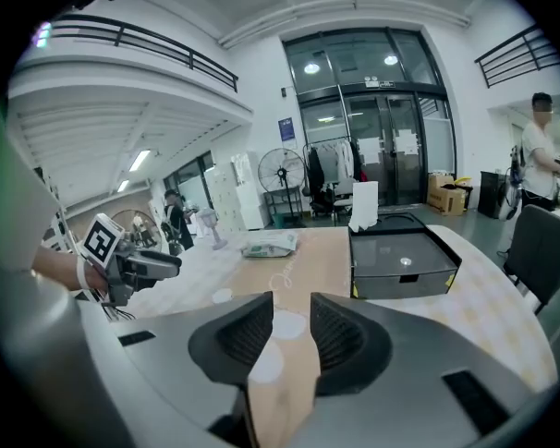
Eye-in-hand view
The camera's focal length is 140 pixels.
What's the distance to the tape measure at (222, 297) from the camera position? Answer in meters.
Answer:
0.322 meters
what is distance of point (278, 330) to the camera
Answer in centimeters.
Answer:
22.1 centimeters
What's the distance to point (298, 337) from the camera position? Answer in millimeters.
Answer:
199 millimeters
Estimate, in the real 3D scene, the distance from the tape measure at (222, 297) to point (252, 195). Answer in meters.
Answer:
2.807 meters
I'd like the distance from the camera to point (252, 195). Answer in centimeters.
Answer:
297.5 centimeters
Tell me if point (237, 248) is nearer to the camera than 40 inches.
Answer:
yes
